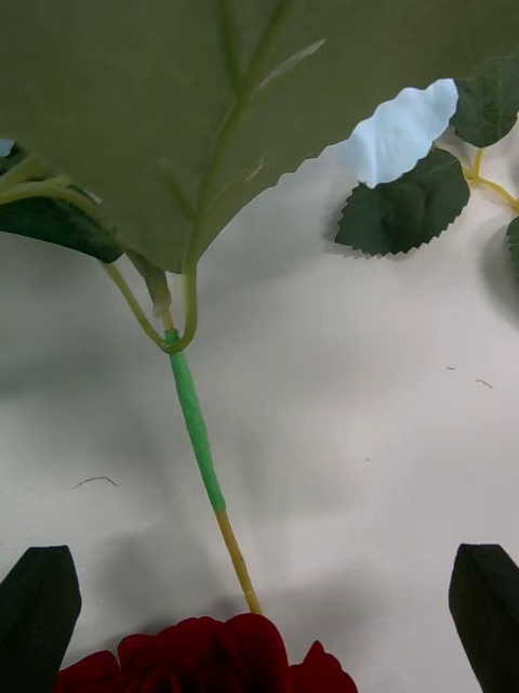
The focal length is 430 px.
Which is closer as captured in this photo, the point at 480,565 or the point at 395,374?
the point at 480,565

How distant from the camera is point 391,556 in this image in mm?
128

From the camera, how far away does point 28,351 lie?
0.12 metres

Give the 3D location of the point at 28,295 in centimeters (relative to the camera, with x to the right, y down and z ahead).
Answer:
(-6.5, -1.5, 12.2)

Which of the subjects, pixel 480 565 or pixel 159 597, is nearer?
pixel 480 565

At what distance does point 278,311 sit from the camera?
0.424ft

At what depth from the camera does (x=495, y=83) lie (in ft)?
0.44

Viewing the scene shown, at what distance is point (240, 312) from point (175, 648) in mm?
94

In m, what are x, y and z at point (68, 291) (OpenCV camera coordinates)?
(-0.054, -0.016, 0.123)

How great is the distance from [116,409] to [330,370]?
6.4cm

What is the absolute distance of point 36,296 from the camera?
0.12m

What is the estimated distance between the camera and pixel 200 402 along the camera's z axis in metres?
0.12

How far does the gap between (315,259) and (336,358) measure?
31 mm

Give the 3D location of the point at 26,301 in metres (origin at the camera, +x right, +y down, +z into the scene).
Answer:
(-0.066, -0.013, 0.122)

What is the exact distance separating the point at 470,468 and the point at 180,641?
99mm

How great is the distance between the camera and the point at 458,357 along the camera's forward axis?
13.4cm

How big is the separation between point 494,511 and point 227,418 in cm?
8.9

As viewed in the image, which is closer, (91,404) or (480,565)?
(480,565)

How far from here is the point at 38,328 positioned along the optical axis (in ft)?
0.40

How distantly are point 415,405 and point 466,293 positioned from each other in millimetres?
40

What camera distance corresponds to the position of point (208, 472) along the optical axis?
124mm
